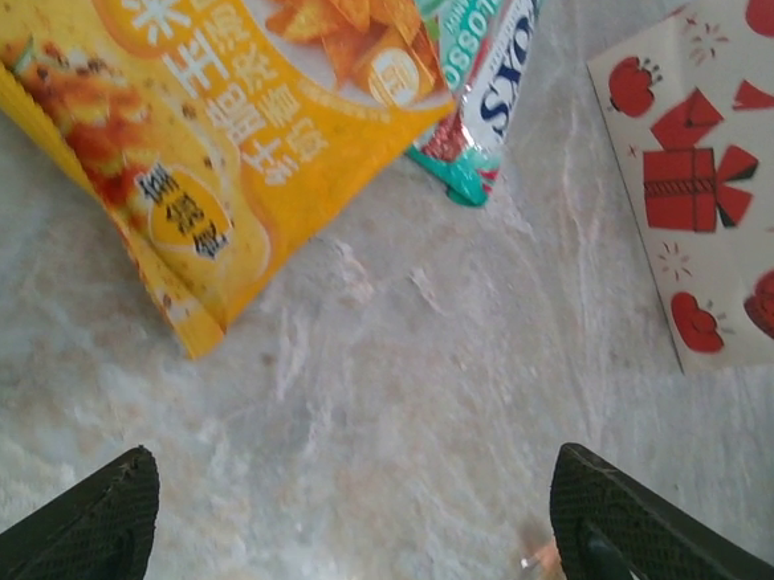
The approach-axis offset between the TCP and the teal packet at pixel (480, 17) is 17.8 centimeters.
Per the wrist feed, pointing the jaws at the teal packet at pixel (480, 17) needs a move up.
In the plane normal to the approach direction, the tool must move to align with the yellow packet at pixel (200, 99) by 4.9 centimeters left and 5.3 centimeters up.
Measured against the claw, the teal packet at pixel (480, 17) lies right.
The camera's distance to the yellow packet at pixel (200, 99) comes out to 16.5 centimeters.
